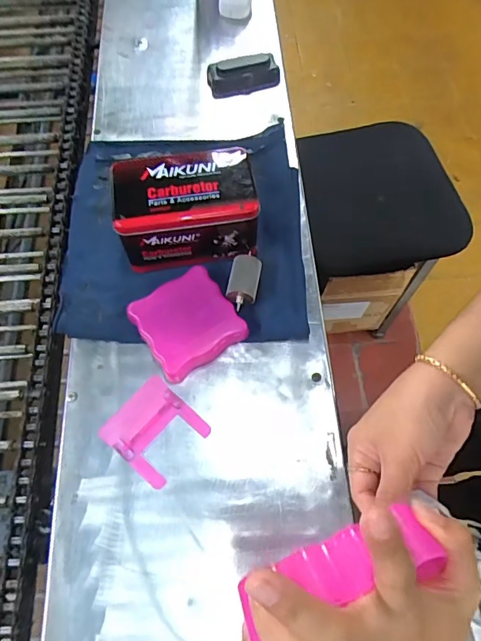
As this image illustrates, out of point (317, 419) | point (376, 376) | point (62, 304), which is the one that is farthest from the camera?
point (376, 376)

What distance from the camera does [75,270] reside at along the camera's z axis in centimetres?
55.8

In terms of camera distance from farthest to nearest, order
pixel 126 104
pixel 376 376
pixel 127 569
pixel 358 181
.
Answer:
pixel 376 376, pixel 358 181, pixel 126 104, pixel 127 569

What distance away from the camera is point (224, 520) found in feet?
1.466

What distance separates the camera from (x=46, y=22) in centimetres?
78.3

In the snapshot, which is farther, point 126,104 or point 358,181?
point 358,181

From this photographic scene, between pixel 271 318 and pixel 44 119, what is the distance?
484mm

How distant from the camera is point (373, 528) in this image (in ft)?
0.606

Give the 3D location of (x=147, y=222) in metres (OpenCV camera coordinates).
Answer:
(-0.099, -0.104, 0.476)

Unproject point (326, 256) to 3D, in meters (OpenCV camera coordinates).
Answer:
(0.168, -0.125, 0.877)

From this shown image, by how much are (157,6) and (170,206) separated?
20.56 inches

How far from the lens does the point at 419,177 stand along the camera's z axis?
978mm

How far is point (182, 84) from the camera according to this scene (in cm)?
70.0

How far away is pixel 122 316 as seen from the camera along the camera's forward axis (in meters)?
0.534

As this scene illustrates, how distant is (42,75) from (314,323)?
61.2cm

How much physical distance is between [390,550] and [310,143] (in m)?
0.923

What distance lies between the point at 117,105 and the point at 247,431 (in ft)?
1.716

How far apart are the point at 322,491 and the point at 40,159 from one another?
0.595m

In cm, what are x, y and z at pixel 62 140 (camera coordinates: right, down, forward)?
(-26.9, -27.2, 67.7)

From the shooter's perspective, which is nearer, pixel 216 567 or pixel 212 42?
pixel 216 567

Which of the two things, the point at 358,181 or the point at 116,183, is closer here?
the point at 116,183

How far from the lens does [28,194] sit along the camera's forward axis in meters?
0.631

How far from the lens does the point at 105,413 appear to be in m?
0.490
